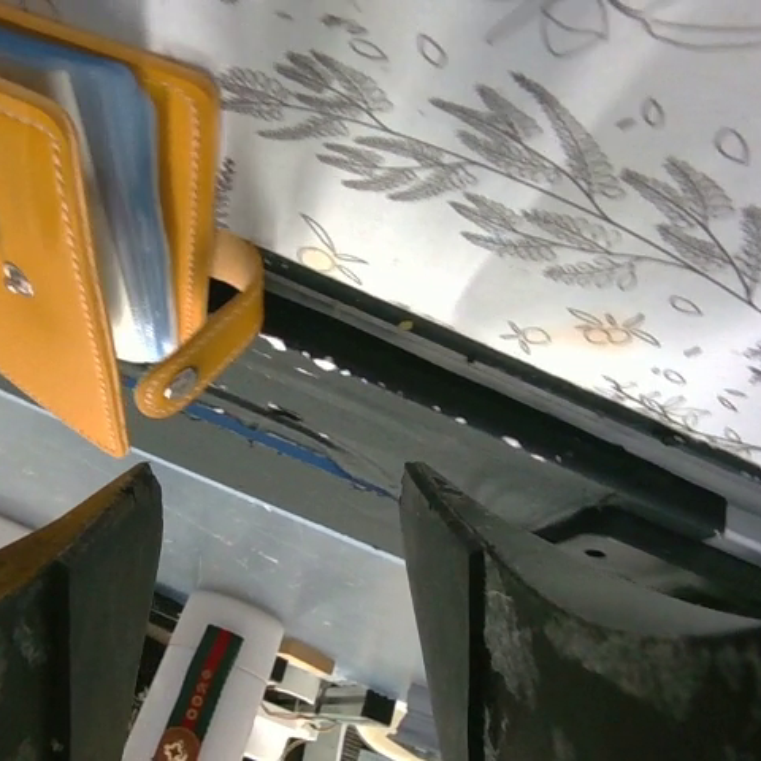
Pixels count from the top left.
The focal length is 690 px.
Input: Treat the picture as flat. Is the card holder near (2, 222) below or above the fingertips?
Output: above
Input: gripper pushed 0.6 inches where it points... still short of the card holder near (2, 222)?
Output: yes
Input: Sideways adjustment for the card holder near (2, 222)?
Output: 5.6 centimeters to the left
